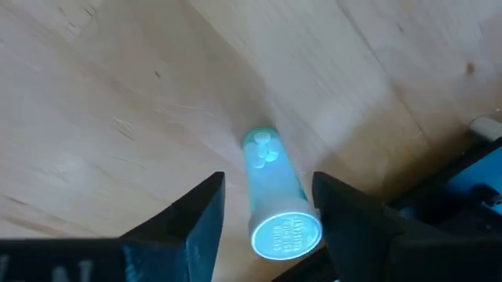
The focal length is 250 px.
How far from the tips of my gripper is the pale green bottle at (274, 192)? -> 0.008 m
